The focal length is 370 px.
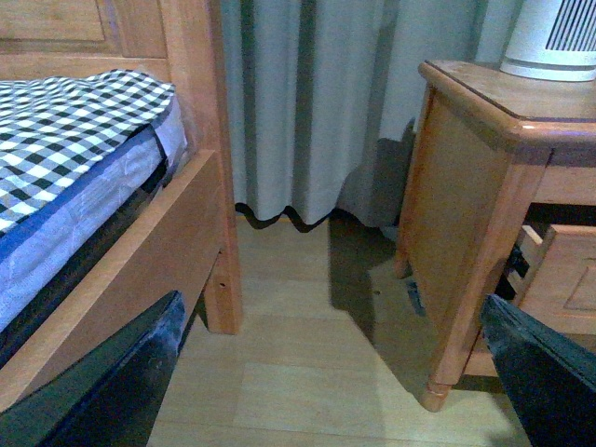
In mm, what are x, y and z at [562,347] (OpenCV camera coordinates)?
(55, 25, 77)

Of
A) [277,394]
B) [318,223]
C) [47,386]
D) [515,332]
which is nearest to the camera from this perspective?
[47,386]

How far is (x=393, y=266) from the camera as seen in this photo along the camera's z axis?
3.072ft

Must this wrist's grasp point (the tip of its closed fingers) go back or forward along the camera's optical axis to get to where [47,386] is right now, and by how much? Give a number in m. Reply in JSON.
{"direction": "back", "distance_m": 0.035}

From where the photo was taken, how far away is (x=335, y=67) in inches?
32.26

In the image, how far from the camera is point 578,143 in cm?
35.6

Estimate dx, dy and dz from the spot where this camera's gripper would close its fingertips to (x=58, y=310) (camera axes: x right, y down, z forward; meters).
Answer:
(-0.172, 0.034, 0.149)

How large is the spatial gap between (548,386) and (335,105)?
0.86 meters

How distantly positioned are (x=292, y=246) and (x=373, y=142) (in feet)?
1.13

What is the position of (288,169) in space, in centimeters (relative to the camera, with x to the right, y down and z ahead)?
(-2.5, -16.1, 100.4)

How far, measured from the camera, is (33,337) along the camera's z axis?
0.23m

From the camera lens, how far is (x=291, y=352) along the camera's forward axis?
0.70 metres

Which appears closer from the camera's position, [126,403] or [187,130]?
[126,403]

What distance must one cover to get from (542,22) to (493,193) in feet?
0.97

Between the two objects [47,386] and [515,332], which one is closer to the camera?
[47,386]

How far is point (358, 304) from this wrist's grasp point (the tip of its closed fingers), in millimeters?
744

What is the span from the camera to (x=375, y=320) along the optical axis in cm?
77.5

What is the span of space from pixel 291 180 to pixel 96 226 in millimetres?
747

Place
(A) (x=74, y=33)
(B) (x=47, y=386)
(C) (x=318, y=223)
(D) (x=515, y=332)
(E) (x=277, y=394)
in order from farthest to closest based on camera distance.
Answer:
(C) (x=318, y=223), (E) (x=277, y=394), (A) (x=74, y=33), (D) (x=515, y=332), (B) (x=47, y=386)

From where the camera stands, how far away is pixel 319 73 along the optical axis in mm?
814

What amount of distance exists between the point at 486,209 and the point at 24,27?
0.61 meters

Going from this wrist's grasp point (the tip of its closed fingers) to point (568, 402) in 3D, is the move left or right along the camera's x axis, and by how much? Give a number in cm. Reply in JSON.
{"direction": "right", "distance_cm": 4.5}

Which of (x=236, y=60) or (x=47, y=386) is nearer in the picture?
(x=47, y=386)

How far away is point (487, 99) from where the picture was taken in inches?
16.88

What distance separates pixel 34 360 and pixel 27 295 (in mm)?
45

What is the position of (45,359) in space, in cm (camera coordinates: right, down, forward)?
(-14.8, 7.7, 21.5)

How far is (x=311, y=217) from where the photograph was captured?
1027 millimetres
